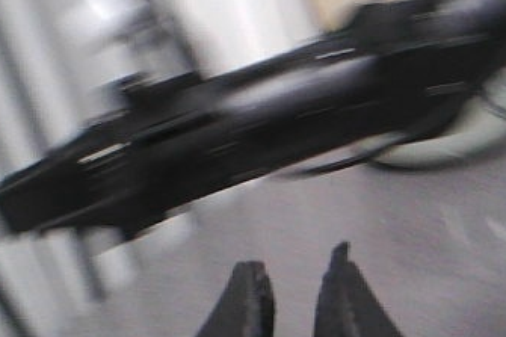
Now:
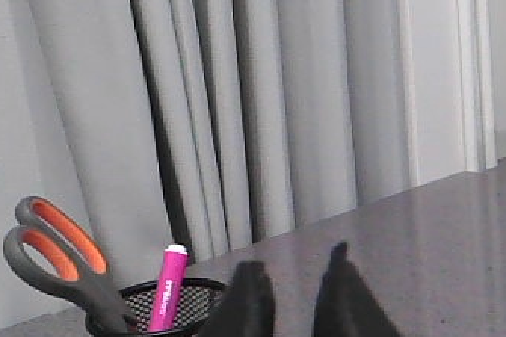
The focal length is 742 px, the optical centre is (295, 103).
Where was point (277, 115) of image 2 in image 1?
hidden
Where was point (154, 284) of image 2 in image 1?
out of view
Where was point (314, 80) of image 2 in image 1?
hidden
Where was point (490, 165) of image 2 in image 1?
hidden
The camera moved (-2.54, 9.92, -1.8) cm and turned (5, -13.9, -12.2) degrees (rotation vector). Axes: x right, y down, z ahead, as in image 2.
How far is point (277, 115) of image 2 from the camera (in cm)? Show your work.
In image 1: hidden, so can't triangulate
Depth by eye ≈ 87.4 cm
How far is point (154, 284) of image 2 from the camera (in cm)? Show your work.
In image 1: out of view, so can't triangulate
Depth by eye ≈ 48.4 cm
